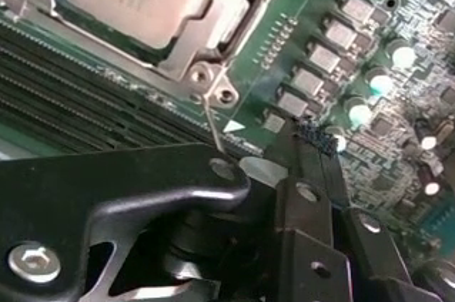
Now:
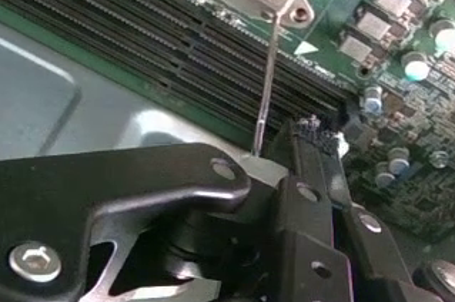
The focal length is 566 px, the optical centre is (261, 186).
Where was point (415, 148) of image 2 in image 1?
hidden
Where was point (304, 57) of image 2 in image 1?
[233, 134]
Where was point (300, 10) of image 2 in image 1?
[225, 92]
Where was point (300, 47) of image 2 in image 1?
[228, 126]
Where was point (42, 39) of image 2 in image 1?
out of view
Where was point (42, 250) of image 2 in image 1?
on the gripper
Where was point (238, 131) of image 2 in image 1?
hidden
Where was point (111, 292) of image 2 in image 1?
on the gripper
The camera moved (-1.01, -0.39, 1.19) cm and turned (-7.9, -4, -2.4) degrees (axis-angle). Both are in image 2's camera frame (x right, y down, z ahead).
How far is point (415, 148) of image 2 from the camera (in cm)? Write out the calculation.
In image 1: hidden, so can't triangulate
Estimated depth ≈ 23.0 cm
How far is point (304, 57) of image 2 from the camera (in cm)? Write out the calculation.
In image 1: (233, 134)
Lens distortion: small
Corrected for the turn = (233, 134) rotated by (7.9, 4, 2.4) degrees = (276, 54)
Shift in x = 276 − 304 = -28 px
Pixels from centre = 276 − 261 = 15 px
Depth = (focal length × move right − pixels from centre × move ahead) / shift = (566 × (-1.01) − 15 × 1.19) / (-28) = (-571.66 − 17.85) / (-28) = -589.51 / (-28) = 21.1 cm
